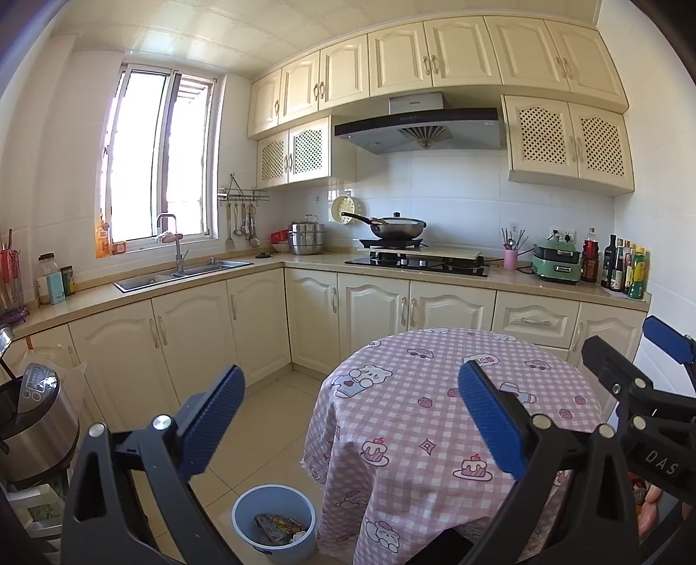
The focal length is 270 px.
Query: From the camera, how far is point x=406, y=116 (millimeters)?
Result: Roughly 1131mm from the viewpoint.
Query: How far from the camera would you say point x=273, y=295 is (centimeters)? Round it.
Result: The camera is 161cm from point x=273, y=295.
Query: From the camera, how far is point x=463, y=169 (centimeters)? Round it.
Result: Looks like 149cm.
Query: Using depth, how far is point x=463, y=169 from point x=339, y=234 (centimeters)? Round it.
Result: They're about 105cm apart.
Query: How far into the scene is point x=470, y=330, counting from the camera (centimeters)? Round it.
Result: Approximately 74cm.
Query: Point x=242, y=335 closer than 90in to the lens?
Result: yep
